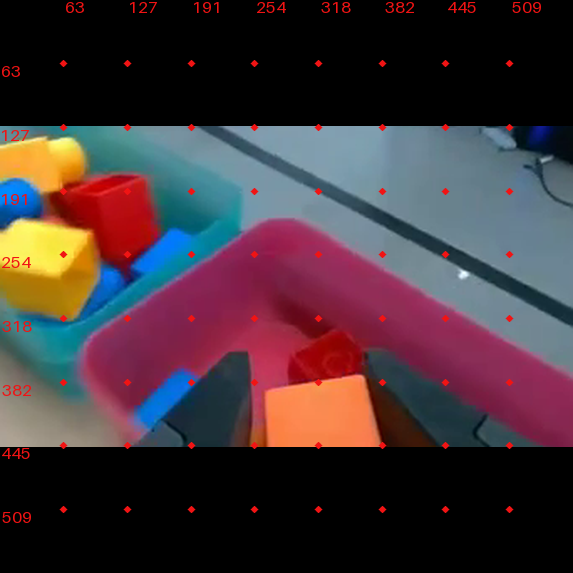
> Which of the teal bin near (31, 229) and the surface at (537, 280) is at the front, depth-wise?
the teal bin near (31, 229)
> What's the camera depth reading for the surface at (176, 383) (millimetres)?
about 225 mm
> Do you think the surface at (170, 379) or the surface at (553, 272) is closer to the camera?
the surface at (170, 379)
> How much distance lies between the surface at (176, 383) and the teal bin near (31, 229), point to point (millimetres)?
about 96 mm
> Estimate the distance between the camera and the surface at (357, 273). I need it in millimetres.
about 239 mm
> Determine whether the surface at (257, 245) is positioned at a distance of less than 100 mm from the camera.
no
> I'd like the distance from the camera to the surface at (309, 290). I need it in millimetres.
about 264 mm
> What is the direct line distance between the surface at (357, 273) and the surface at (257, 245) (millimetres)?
about 48 mm
